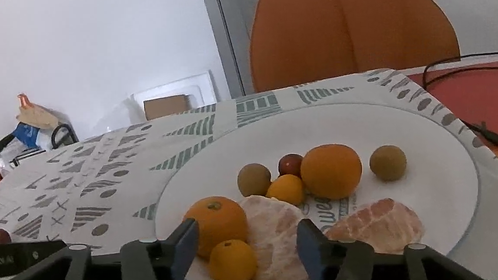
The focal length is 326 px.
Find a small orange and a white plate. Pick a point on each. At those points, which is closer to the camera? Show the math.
Small orange: at (231, 261), depth ~ 16.1 cm
White plate: at (431, 139), depth ~ 20.6 cm
Depths: 16.1 < 20.6
Answer: small orange
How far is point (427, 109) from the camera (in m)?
0.284
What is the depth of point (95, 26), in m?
1.570
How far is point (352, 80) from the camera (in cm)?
44.4
